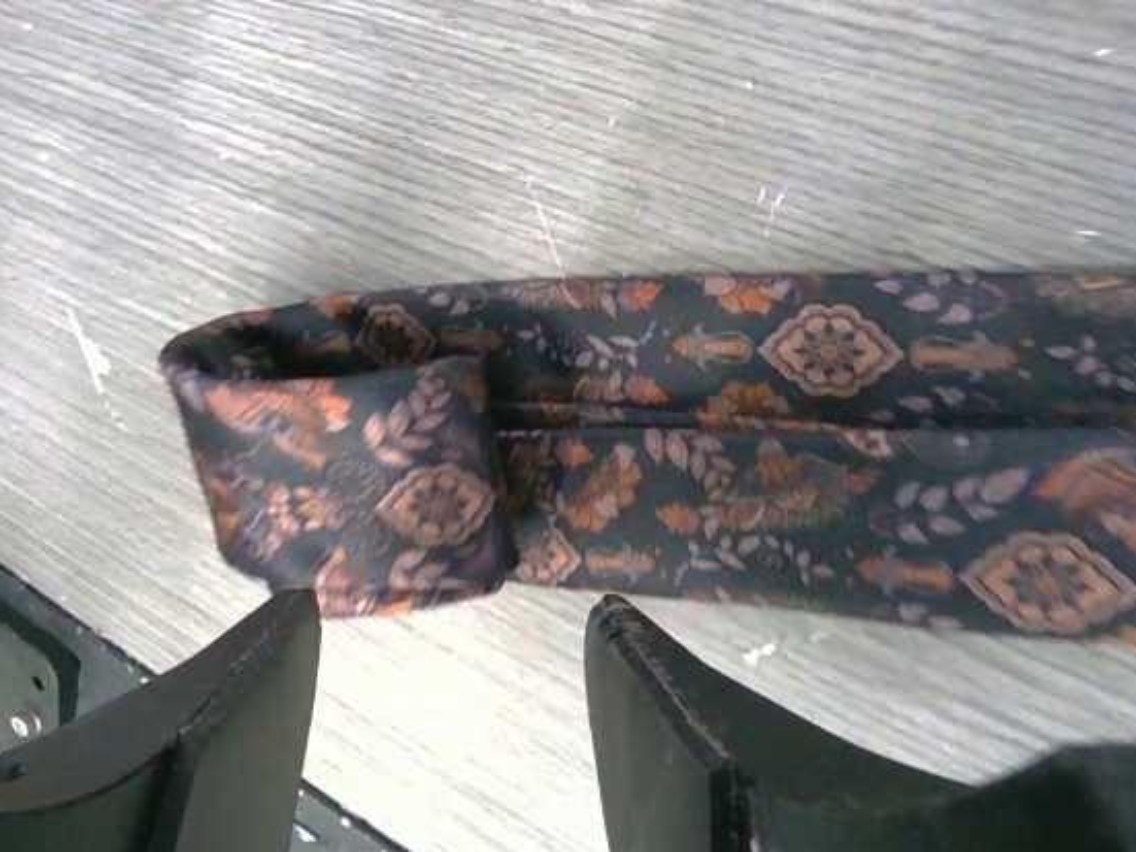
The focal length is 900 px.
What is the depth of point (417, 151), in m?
0.175
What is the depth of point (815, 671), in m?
0.171
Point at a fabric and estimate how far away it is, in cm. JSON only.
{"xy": [951, 452], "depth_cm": 13.6}
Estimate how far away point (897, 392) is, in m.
0.143
